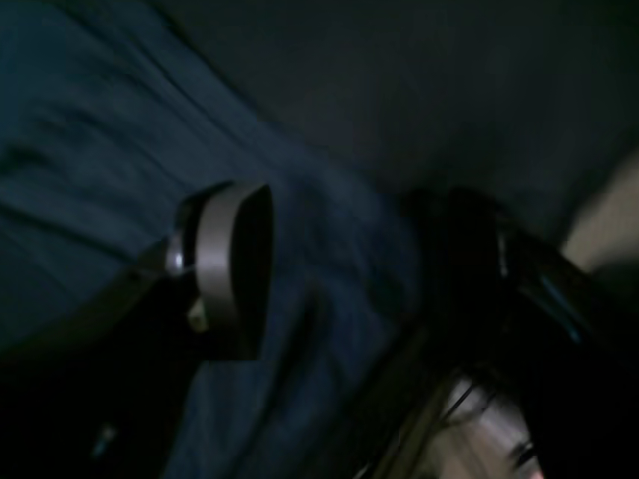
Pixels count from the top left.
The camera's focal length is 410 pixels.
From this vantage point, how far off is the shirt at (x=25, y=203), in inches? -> 10.9
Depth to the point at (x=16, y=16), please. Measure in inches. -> 10.0
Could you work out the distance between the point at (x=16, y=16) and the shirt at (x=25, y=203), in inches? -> 4.3
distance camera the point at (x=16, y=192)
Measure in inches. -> 10.9
